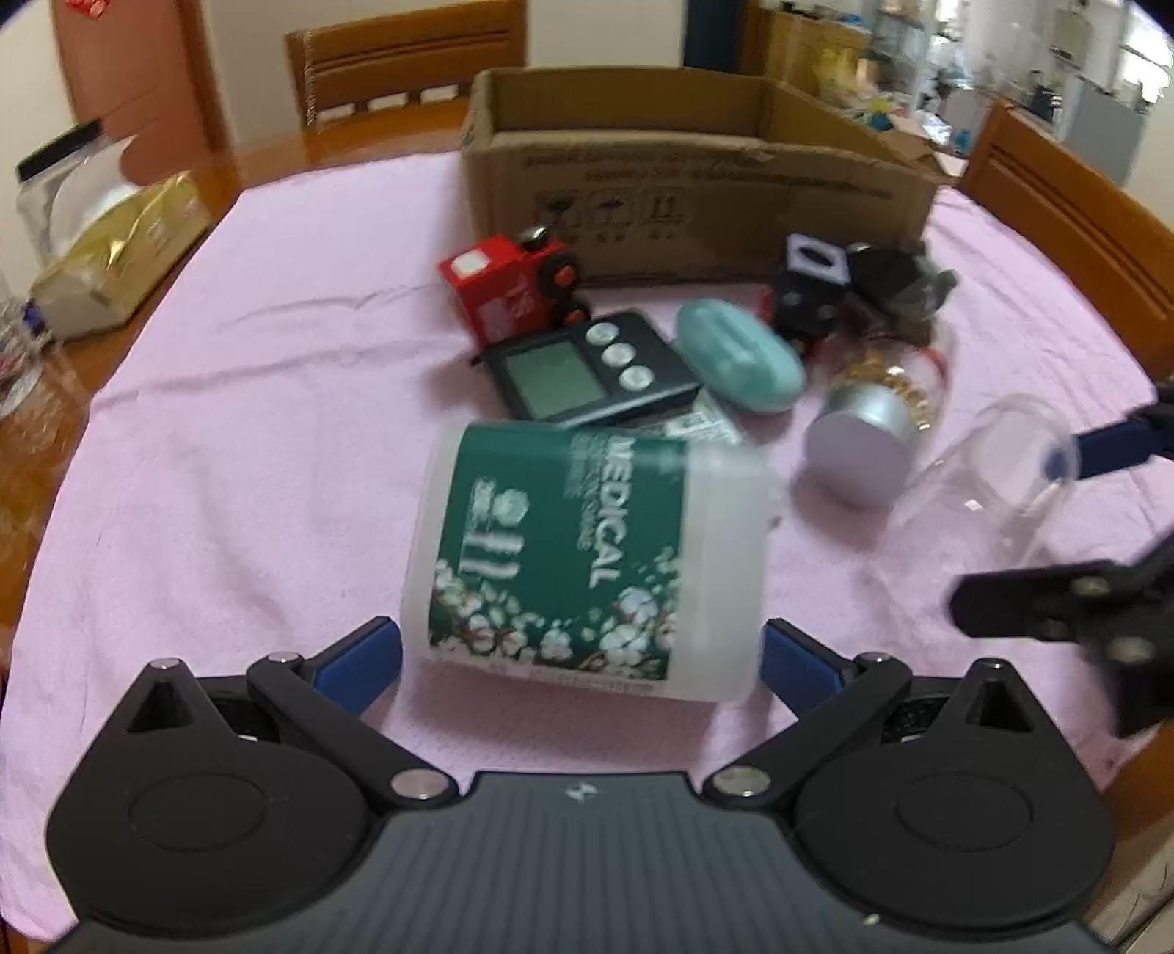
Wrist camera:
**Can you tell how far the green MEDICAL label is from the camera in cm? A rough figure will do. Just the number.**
12

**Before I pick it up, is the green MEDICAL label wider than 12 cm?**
No.

